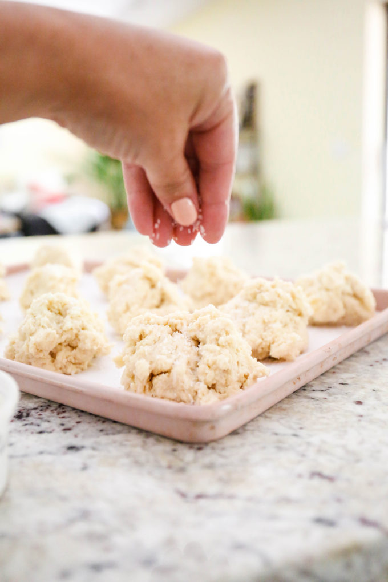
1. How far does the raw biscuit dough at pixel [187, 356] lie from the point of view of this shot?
40.7 centimeters
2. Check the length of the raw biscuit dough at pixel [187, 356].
7.5 centimeters
